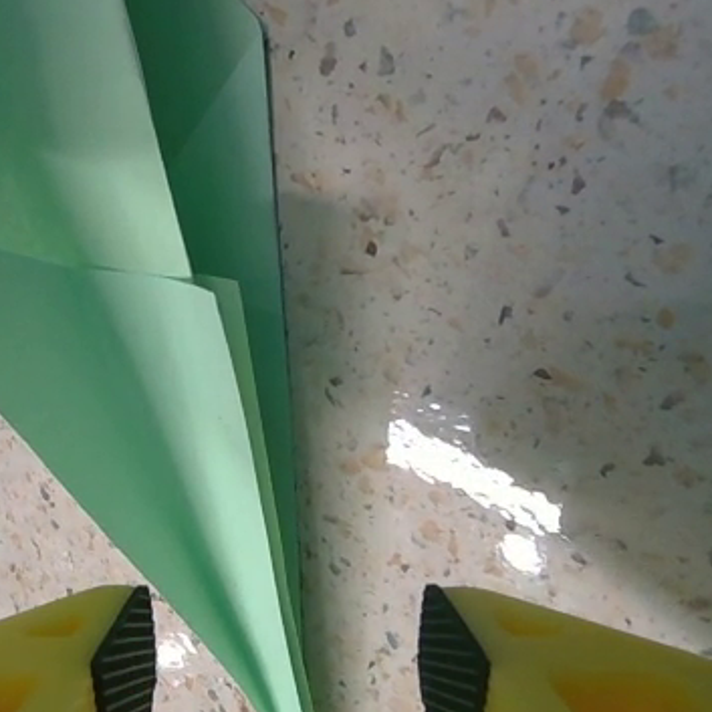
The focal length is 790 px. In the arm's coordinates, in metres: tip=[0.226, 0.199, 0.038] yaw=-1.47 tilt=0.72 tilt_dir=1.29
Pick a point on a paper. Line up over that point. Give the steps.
Paper: pixel (55, 232)
Going straight down, the gripper lands at: (428, 523)
Gap right in the image ≈ -0.071 m
Gap up in the image ≈ 0.040 m
Image right, in the arm's axes = (cos(yaw), sin(yaw)) = (cos(-1.47), sin(-1.47)) = (0.101, -0.995)
Image up, in the arm's axes = (-sin(yaw), cos(yaw)) = (0.995, 0.101)
Move = gap right · image right + gap up · image up = -0.071 · (0.101, -0.995) + 0.040 · (0.995, 0.101) = (0.033, 0.075) m
Target = tip + move = (0.226, 0.199) + (0.033, 0.075) = (0.259, 0.274) m
Distance to move = √(0.033² + 0.075²) = 0.082 m
Lined up already (within 0.02 m)? 0.082 ≥ 0.02, so no
